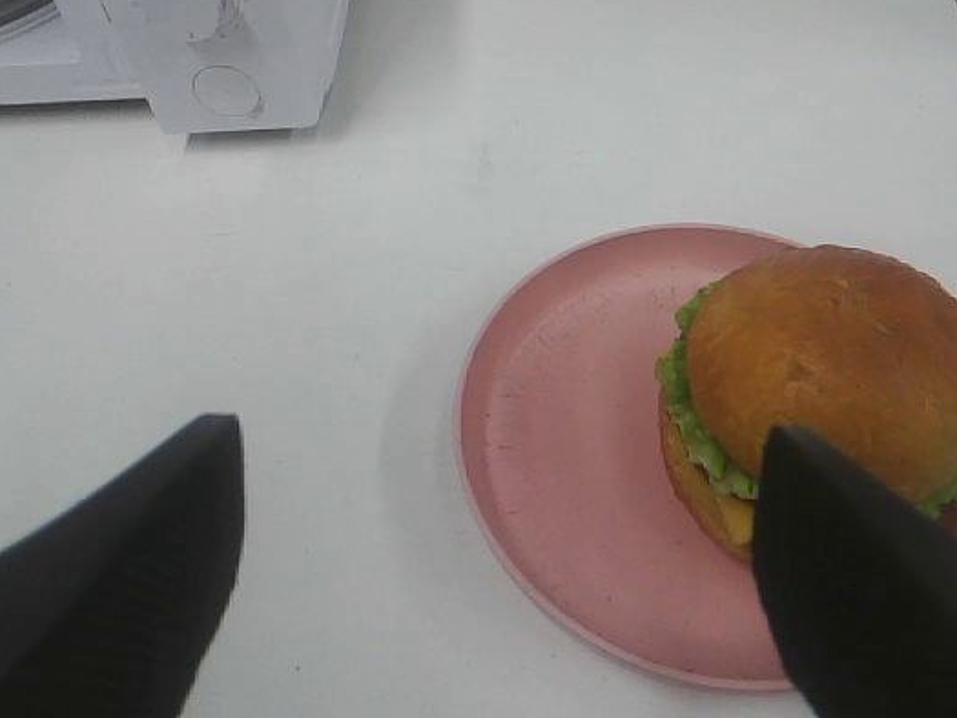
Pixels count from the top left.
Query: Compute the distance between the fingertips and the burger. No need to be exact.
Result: 184 mm.
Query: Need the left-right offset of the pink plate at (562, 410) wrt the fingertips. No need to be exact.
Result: 28 mm to the right.
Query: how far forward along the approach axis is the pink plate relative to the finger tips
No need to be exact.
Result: 228 mm.
